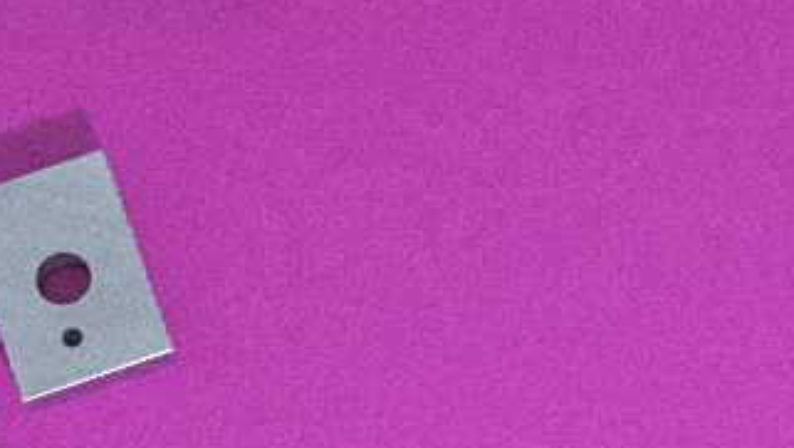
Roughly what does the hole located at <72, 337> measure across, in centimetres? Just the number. 0.8
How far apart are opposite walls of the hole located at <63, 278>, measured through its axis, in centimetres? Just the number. 2.2
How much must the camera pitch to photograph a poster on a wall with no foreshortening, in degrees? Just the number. 70
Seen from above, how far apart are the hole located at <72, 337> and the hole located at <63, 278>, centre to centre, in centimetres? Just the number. 2.5
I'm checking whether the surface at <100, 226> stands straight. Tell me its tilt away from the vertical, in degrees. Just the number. 90
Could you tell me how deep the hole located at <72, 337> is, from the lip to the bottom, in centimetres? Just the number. 1.5
